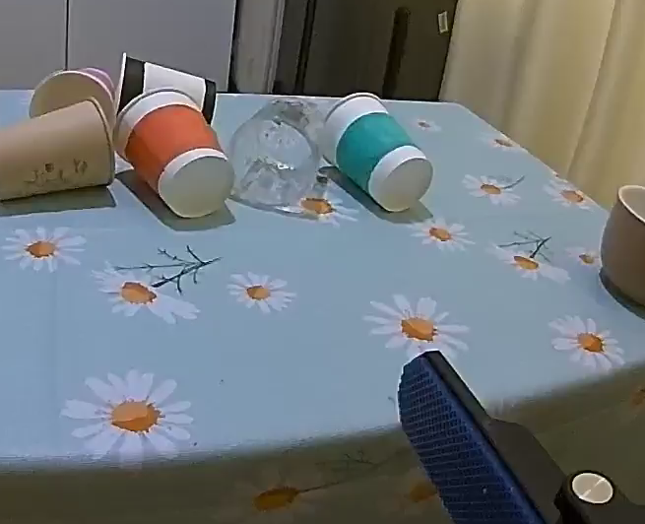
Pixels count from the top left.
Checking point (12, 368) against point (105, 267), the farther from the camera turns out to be point (105, 267).
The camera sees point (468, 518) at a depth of 0.09 m.
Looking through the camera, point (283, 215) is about 0.47 m away.
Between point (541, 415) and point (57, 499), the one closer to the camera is point (57, 499).
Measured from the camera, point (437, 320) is 0.40 m away.
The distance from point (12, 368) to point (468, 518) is 0.26 m.
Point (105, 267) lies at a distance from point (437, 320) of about 0.22 m.
